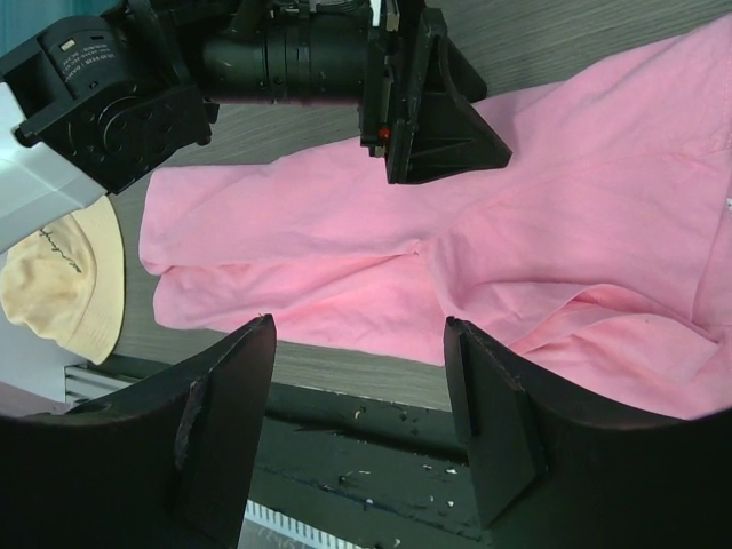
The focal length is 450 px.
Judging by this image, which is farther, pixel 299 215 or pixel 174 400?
pixel 299 215

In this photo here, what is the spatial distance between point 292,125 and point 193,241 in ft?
0.603

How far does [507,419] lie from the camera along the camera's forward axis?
3.49 inches

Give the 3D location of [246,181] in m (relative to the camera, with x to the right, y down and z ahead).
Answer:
(-0.128, -0.098, 0.471)

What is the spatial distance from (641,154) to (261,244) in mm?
346

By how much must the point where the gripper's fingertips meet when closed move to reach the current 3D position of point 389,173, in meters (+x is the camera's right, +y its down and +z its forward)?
(0.016, -0.081, 0.132)

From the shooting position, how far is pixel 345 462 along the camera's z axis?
17.39 inches

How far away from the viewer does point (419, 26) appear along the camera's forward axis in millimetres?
214

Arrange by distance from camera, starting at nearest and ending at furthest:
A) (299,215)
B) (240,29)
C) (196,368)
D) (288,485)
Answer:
(196,368)
(240,29)
(299,215)
(288,485)

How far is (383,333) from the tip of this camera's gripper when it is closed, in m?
0.247

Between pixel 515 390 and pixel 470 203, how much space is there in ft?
0.900

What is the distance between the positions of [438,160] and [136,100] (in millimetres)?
175

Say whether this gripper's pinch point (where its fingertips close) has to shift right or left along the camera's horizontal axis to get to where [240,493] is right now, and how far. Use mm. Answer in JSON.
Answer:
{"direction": "left", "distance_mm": 29}

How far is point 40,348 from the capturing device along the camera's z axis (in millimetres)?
753

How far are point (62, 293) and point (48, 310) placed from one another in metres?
0.032

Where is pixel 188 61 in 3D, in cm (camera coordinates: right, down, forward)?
(-9.6, -11.3, 23.6)

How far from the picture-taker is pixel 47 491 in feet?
0.164

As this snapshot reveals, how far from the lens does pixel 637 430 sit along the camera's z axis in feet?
0.150

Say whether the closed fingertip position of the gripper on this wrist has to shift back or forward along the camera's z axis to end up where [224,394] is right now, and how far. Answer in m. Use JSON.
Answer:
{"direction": "back", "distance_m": 0.051}

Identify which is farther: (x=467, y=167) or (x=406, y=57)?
(x=467, y=167)

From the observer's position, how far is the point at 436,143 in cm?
27.8

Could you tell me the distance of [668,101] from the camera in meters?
0.260

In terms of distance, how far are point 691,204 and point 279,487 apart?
0.462m

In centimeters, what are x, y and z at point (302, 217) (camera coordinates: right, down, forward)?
(-6.4, -5.5, 44.1)

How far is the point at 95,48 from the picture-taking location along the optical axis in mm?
218

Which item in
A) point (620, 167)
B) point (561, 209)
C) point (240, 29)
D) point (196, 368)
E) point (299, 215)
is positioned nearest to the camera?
point (196, 368)

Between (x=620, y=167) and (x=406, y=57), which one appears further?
(x=620, y=167)
